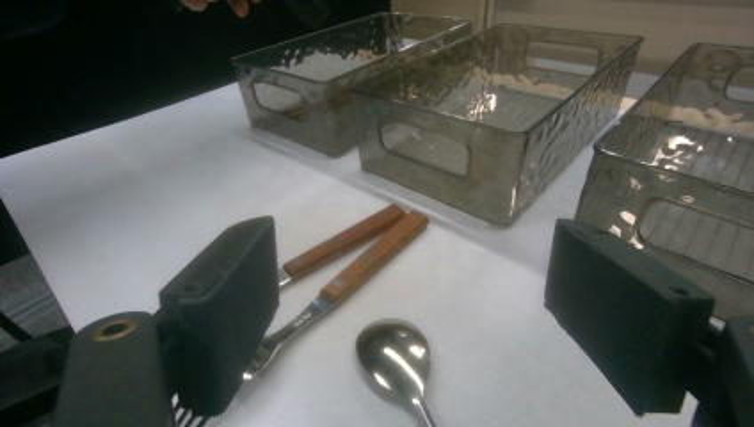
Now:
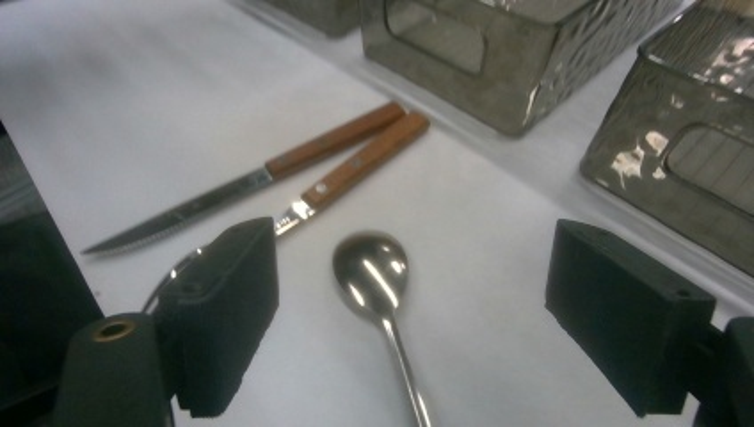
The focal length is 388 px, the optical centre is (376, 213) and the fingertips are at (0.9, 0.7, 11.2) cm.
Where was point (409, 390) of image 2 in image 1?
out of view
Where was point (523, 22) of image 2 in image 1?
[498, 132]
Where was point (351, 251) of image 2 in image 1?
[371, 339]
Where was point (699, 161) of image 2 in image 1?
[667, 233]
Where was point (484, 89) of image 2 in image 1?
[472, 188]
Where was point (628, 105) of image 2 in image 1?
[596, 191]
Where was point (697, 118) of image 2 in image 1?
[655, 194]
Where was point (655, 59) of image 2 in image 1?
[609, 152]
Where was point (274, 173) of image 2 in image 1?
[292, 273]
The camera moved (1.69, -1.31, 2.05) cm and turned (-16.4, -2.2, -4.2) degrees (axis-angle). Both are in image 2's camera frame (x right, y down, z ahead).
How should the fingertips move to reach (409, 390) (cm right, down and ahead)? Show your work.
In image 1: out of view, so can't triangulate
Depth ≈ 16.5 cm
Right of the camera = (x - centre x) × depth / focal length = (409 - 376) × 16.5 / 388 = 1.4 cm
Down from the camera = (y - centre y) × depth / focal length = (390 - 213) × 16.5 / 388 = 7.5 cm
From the fingertips = (right, down, depth) - fingertips = (1.4, 7.5, 16.5) - (0.9, 0.7, 11.2) = (0.5, 6.8, 5.3) cm
Is that point where the fingertips would close? no
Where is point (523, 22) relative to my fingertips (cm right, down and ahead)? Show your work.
In image 1: (498, 132)
Lens distortion: small
Without the rotation = (498, 132) rotated by (16.4, 2.2, 4.2) degrees = (540, 14)
Parallax in x = 540 - 523 = 17 px
Pixels from centre = 540 - 376 = 164 px
Depth = (focal length × move right - pixels from centre × move ahead) / parallax = (388 × 1.69 - 164 × 2.05) / 17 = (655.72 - 336.2) / 17 = 319.52 / 17 = 18.8 cm
Right of the camera ≈ 7.2 cm
Down from the camera ≈ -9.4 cm
From the fingertips = (right, down, depth) - fingertips = (7.2, -9.4, 18.8) - (0.9, 0.7, 11.2) = (6.3, -10.1, 7.6) cm
Is that point where the fingertips would close? no
